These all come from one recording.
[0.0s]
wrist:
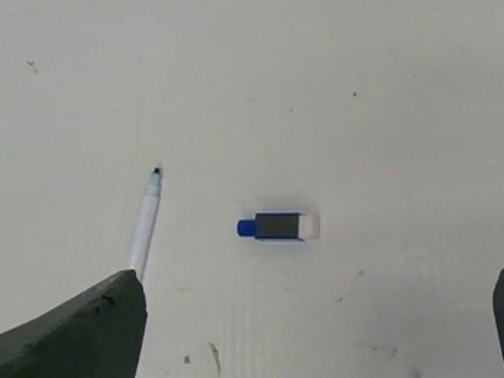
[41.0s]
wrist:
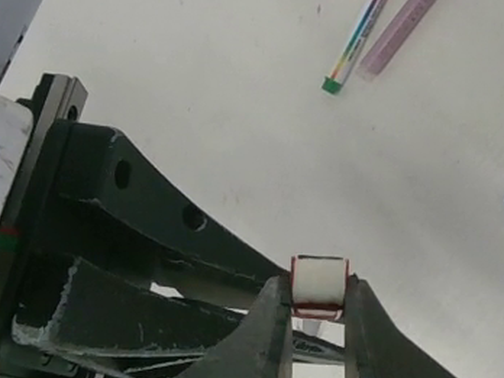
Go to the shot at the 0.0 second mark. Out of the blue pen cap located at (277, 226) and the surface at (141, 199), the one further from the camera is the surface at (141, 199).
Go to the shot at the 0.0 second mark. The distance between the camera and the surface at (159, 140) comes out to 35.9 centimetres.
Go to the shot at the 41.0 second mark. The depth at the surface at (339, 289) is 13.0 centimetres.
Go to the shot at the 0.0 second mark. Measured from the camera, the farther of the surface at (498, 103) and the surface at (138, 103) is the surface at (138, 103).
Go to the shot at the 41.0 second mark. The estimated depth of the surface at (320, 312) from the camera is 13.2 centimetres.
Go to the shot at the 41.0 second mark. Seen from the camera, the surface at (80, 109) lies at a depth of 18.0 centimetres.
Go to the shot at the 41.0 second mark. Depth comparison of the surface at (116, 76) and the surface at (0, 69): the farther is the surface at (0, 69).
